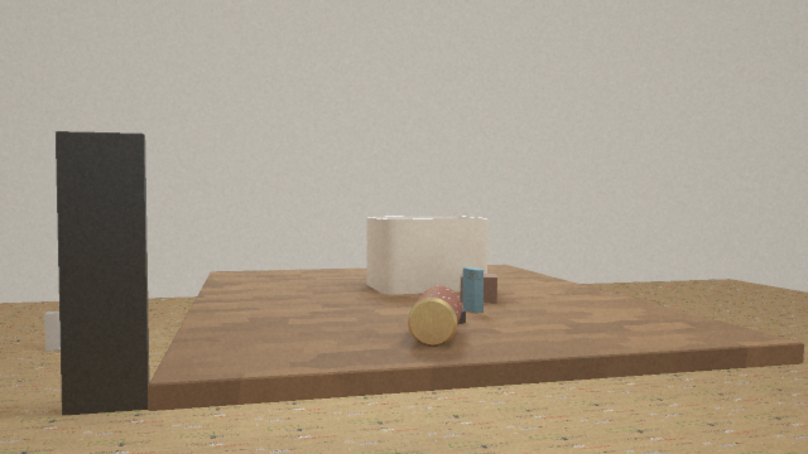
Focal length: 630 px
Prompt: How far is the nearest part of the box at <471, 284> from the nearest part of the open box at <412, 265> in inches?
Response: 7.7

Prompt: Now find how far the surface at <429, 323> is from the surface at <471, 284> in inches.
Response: 10.7

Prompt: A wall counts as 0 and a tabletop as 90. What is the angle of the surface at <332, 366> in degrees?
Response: 89

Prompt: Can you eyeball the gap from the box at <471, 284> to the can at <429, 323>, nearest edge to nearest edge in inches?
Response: 5.4

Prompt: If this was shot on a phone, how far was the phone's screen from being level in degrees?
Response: 87

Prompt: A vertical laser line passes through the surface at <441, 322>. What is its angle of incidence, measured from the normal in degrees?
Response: 90

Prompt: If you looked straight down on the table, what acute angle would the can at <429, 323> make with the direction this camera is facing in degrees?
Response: 8

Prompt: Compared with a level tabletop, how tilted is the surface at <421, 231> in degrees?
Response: 90

